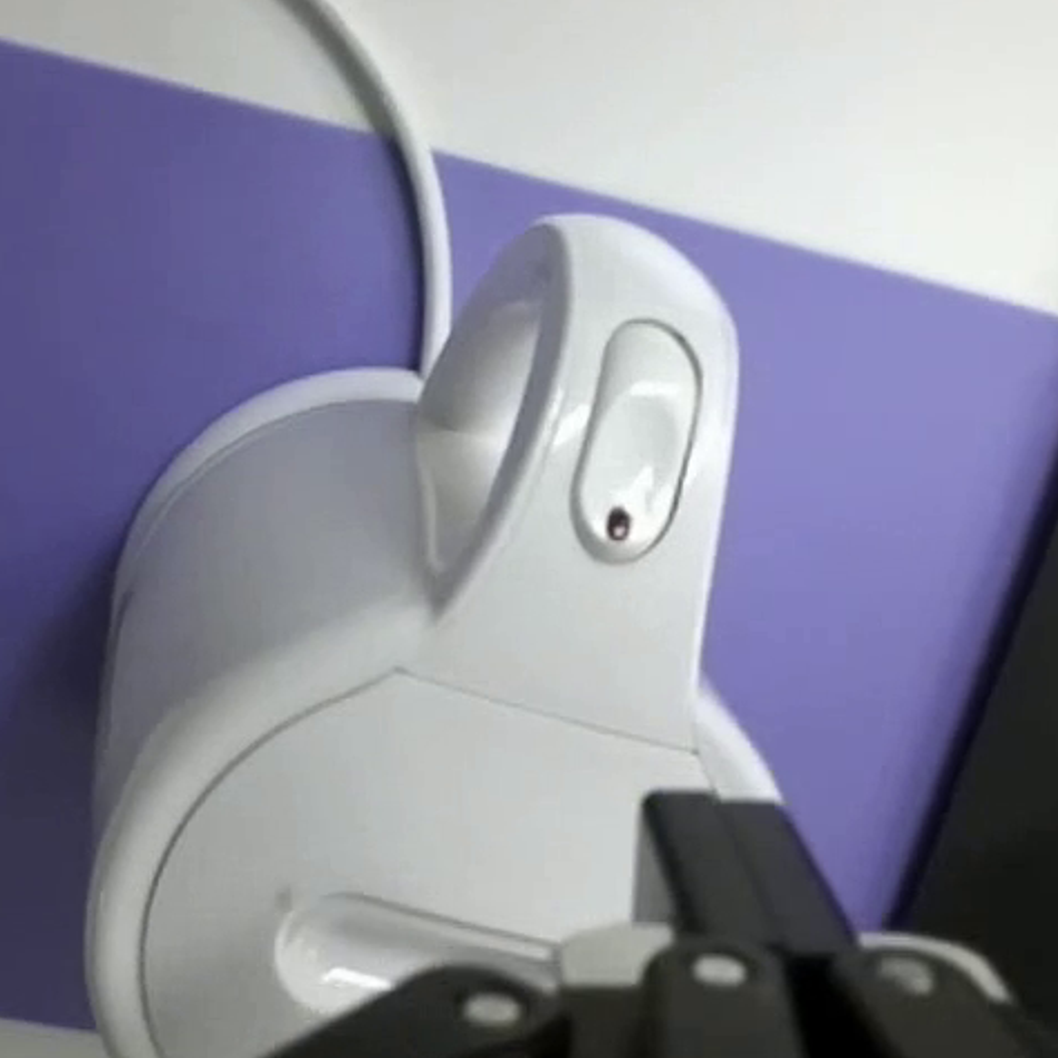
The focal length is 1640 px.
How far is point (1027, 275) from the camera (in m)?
0.418
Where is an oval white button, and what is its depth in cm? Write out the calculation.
Pixel: (643, 431)
Endpoints: (612, 560), (664, 331)
Apparent span = √((664 − 612)² + (560 − 331)²) = 235 px
True span ≈ 3.6 cm
Distance from the camera = focal length × true span / apparent span = 1640 × 3.6 / 235 = 25.1 cm
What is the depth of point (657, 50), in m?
0.387
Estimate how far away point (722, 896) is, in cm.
14.4
